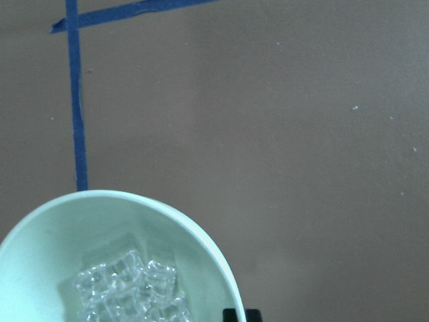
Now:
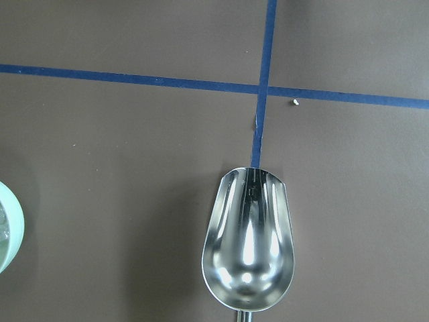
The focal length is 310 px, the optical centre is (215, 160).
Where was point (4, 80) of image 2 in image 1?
[196, 19]
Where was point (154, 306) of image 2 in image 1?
out of view
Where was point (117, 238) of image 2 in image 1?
out of view
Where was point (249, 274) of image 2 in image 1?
out of view
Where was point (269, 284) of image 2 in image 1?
out of view
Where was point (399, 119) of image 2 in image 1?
out of view
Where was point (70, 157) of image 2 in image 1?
[351, 135]
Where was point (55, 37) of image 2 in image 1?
out of view
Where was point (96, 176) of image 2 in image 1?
[416, 161]
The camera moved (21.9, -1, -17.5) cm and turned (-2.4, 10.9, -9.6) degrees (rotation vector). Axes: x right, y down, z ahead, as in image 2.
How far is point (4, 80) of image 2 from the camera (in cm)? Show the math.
Same point in image 1: (196, 19)
Lens distortion: small
Without the rotation = (196, 19) rotated by (2.4, -10.9, 9.6) degrees = (161, -7)
Shift in x = 161 − 4 = 157 px
Pixels from centre = 161 − 215 = -54 px
Depth = (focal length × move right − pixels from centre × move ahead) ÷ shift = (310 × 21.9 − (-54) × (-17.5)) ÷ 157 = (6789 − 945) ÷ 157 = 5844 ÷ 157 = 37.2 cm
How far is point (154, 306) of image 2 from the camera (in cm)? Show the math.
Same point in image 1: out of view, so can't triangulate
Depth by eye ≈ 37.2 cm
